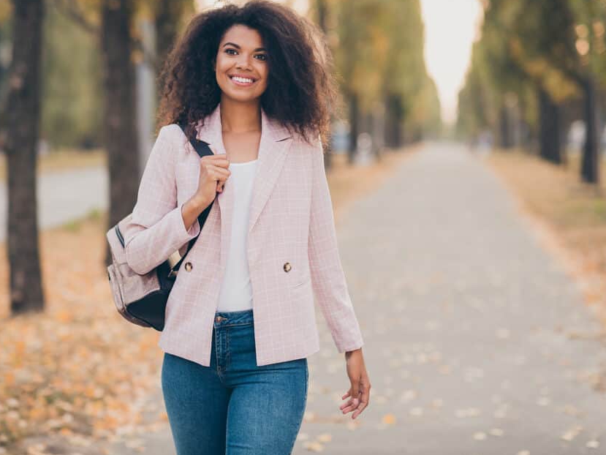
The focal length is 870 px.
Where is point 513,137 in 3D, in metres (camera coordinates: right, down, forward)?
(15.55, -6.62, 64.38)

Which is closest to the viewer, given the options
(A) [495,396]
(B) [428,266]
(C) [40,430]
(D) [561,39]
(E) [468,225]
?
(C) [40,430]

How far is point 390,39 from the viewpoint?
32.9 meters

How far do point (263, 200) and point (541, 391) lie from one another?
3.86 metres

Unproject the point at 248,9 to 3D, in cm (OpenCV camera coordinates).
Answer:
(-17, -68, 271)

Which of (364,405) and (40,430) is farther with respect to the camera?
(40,430)

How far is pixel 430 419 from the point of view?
207 inches

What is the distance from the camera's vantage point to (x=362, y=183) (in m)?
26.6

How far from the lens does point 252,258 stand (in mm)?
2502

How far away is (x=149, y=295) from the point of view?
8.40ft

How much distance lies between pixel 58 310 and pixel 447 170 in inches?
1194

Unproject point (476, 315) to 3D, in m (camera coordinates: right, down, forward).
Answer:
(1.65, 0.84, 8.32)

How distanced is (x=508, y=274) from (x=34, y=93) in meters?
5.89

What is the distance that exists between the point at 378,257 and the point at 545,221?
5.33 m

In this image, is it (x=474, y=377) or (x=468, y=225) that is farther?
(x=468, y=225)

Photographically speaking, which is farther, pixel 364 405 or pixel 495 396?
pixel 495 396

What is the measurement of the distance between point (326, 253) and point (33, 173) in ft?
19.7

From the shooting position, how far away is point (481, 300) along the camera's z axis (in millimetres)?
9039

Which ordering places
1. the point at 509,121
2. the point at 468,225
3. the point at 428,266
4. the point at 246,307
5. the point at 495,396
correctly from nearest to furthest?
1. the point at 246,307
2. the point at 495,396
3. the point at 428,266
4. the point at 468,225
5. the point at 509,121

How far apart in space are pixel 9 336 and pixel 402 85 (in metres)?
36.0

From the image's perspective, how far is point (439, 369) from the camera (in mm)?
6435

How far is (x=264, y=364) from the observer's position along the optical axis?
2495 millimetres

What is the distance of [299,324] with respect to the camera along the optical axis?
257 centimetres
